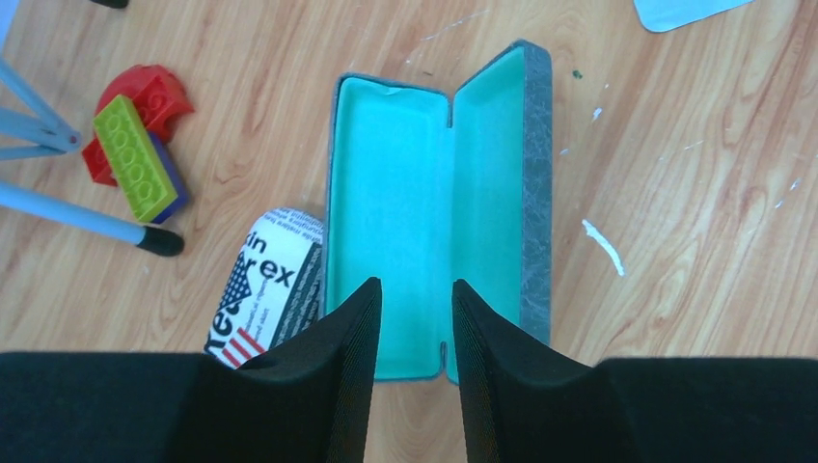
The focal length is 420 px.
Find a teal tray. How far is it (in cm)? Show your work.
Location: (438, 190)
Opposite edges: (436, 375), (439, 91)
Apparent span = √((439 - 436)² + (375 - 91)²) = 284 px
Physical span ≈ 15.1 cm
Distance = focal length · physical span / apparent span = 420 · 15.1 / 284 = 22.3 cm
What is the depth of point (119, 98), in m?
0.306
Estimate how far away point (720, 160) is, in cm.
20.2
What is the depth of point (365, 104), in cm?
21.4
